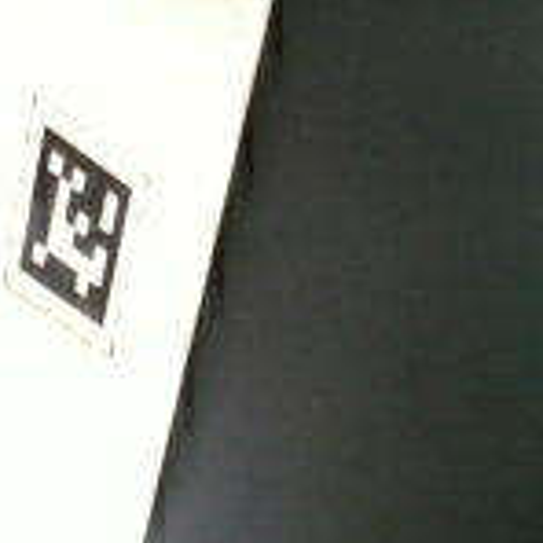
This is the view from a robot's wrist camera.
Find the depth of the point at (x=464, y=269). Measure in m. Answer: approximately 0.162 m
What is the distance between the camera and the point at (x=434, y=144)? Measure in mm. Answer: approximately 157 mm
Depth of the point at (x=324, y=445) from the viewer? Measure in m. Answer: approximately 0.167 m
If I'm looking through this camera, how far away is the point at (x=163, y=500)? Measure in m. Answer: approximately 0.168 m
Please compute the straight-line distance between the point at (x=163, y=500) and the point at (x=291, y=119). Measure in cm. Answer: approximately 7.3 cm
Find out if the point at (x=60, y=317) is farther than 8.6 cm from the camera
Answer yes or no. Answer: yes
